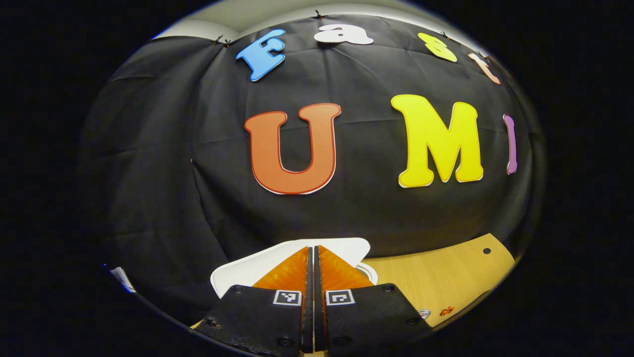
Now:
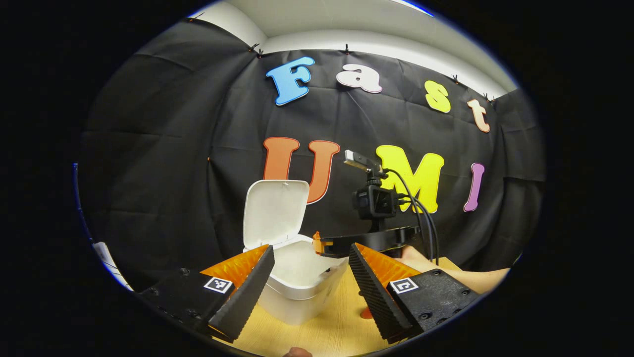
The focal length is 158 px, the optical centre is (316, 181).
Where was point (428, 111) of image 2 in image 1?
[435, 59]
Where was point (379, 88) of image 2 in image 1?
[370, 40]
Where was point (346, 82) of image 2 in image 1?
[328, 39]
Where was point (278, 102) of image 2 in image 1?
[253, 78]
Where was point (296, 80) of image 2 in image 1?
[269, 52]
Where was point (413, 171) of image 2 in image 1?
[446, 125]
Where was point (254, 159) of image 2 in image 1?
[238, 147]
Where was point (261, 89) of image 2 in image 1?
[233, 72]
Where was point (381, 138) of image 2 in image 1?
[393, 87]
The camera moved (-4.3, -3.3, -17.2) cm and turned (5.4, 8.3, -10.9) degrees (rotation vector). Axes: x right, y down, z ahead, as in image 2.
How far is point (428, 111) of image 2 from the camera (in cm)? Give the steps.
Match in image 1: (435, 59)
Lens distortion: too large to triangulate
Estimated depth ≈ 54.0 cm
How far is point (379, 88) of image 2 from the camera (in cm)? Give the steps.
Match in image 1: (370, 40)
Lens distortion: too large to triangulate
Estimated depth ≈ 56.9 cm
